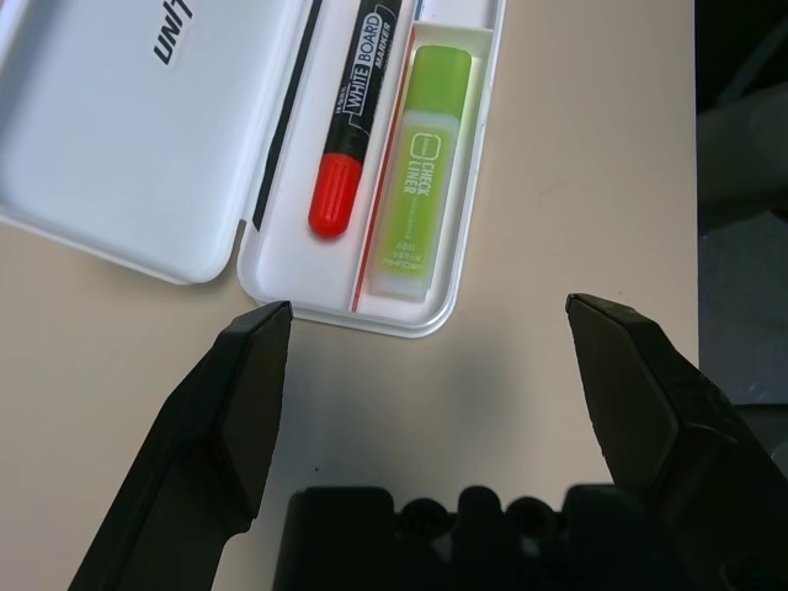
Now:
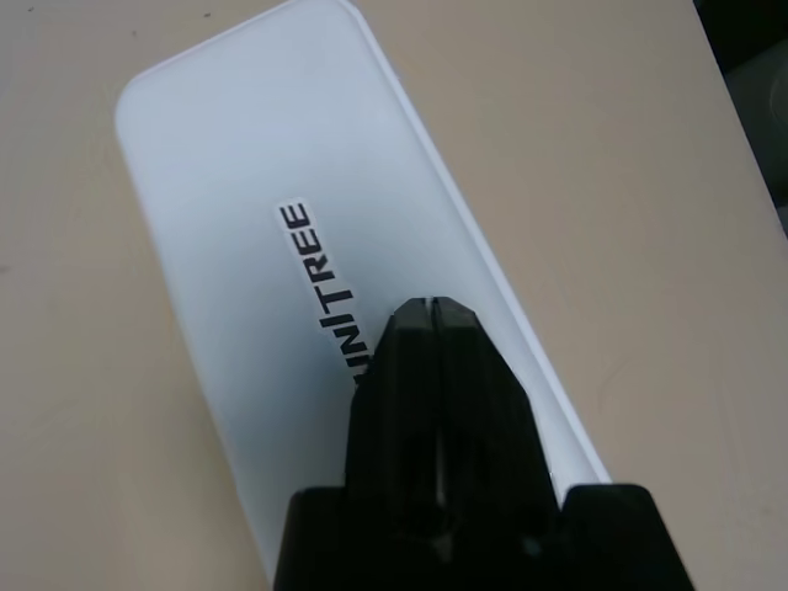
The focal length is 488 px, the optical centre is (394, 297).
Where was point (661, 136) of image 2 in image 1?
[637, 58]
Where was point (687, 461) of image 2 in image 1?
[577, 257]
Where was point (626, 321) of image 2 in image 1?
[568, 163]
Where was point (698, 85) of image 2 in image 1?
[675, 34]
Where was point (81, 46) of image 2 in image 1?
out of view
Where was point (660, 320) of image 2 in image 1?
[592, 170]
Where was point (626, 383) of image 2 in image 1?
[554, 200]
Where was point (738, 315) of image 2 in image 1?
[644, 182]
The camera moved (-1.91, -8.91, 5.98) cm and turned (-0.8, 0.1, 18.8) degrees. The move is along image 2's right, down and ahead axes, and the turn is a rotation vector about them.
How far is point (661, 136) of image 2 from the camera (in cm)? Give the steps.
Match in image 1: (637, 58)
Lens distortion: small
Without the rotation = (637, 58) rotated by (0.8, -0.1, -18.8) degrees = (546, -16)
Disparity in y = -16 - 136 = -152 px
Pixels from centre = -16 - 297 = -313 px
Depth = (focal length * move down - pixels from centre * move ahead) / disparity = (488 * (-8.91) - (-313) * 5.98) / (-152) = (-4348.08 - (-1871.74)) / (-152) = -2476.34 / (-152) = 16.3 cm
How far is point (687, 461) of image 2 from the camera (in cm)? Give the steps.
Match in image 1: (577, 257)
Lens distortion: small
Without the rotation = (577, 257) rotated by (0.8, -0.1, -18.8) degrees = (553, 193)
Disparity in y = 193 - 461 = -268 px
Pixels from centre = 193 - 297 = -104 px
Depth = (focal length * move down - pixels from centre * move ahead) / disparity = (488 * (-8.91) - (-104) * 5.98) / (-268) = (-4348.08 - (-621.92)) / (-268) = -3726.16 / (-268) = 13.9 cm
